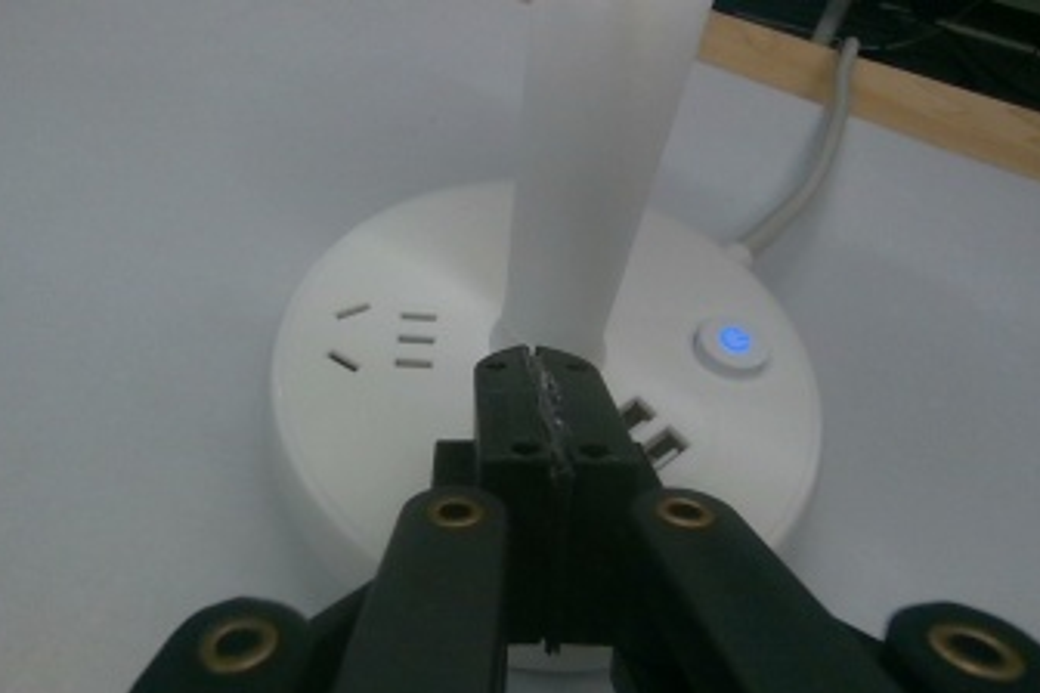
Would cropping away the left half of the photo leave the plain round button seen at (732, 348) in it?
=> Yes
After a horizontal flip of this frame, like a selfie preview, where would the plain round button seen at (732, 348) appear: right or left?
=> Left
